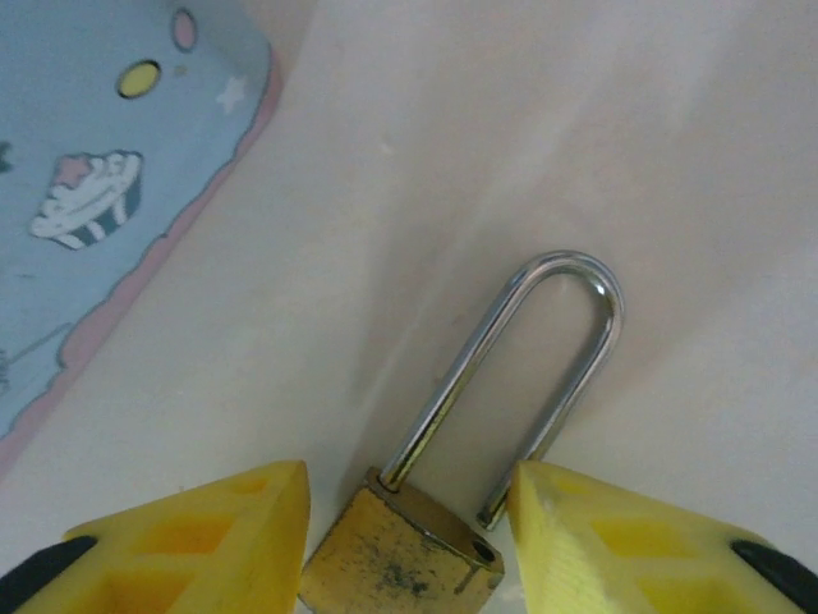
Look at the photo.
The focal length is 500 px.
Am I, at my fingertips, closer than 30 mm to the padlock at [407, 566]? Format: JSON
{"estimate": true}

